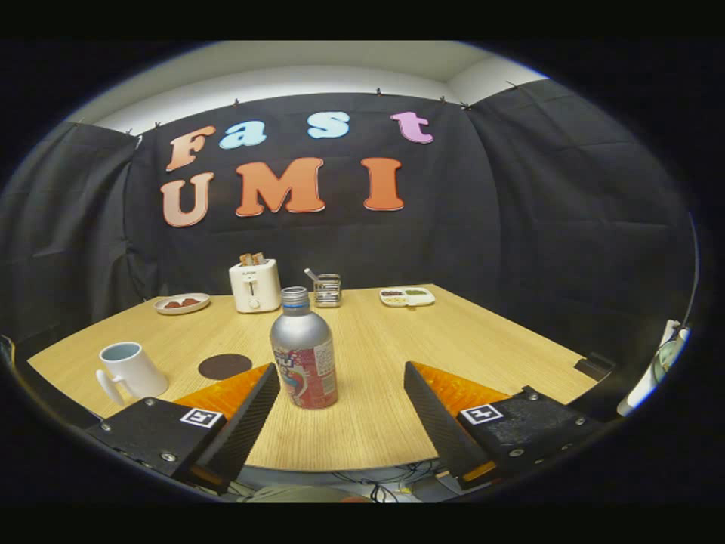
Input: Teleop here, how wide is the silver bottle @ (300, 337) so I can set the jaws, in m?
Output: 0.048 m.
Input: Quick check: how far is the small plate @ (180, 310) from the white toaster @ (254, 278), in m?
Output: 0.226 m.
Input: Is it the dark round coaster @ (220, 367) or the silver bottle @ (300, 337) that's farther from the camera?
Output: The dark round coaster.
Input: Estimate depth: the small plate @ (180, 310). (Unit: m)
Output: 0.548 m.
Input: What distance is the white toaster @ (254, 278) from the camera at, in m?
Output: 0.564 m.
